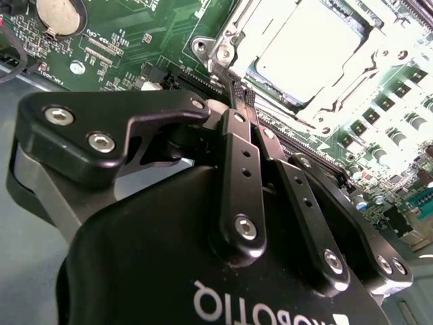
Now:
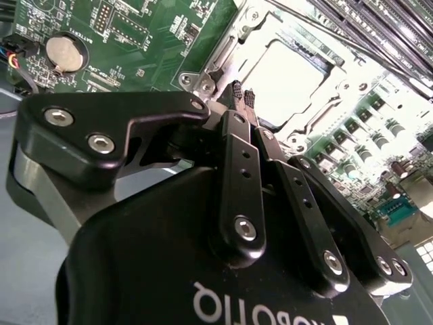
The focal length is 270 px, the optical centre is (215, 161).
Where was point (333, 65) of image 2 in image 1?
[371, 27]
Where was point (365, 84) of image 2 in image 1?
[405, 52]
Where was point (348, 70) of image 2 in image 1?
[388, 33]
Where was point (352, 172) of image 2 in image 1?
[383, 158]
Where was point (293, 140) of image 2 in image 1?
[320, 119]
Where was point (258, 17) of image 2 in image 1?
out of view
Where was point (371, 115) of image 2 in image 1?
[410, 89]
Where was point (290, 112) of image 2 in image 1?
[318, 85]
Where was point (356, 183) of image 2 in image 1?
[385, 171]
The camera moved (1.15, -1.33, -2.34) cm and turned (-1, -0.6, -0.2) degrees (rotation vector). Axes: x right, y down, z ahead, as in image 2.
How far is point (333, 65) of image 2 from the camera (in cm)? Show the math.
Match in image 1: (371, 27)
Lens distortion: small
Corrected for the turn = (371, 27) rotated by (1, 0.6, 0.2) degrees = (377, 21)
Shift in x = 377 - 333 = 44 px
Pixels from centre = 377 - 215 = 162 px
Depth = (focal length × move right - pixels from centre × move ahead) / shift = (270 × 1.15 - 162 × (-2.34)) / 44 = (310.5 - (-379.08)) / 44 = 689.58 / 44 = 15.7 cm
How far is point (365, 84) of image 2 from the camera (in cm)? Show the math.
Match in image 1: (405, 52)
Lens distortion: too large to triangulate
Estimated depth ≈ 16.4 cm
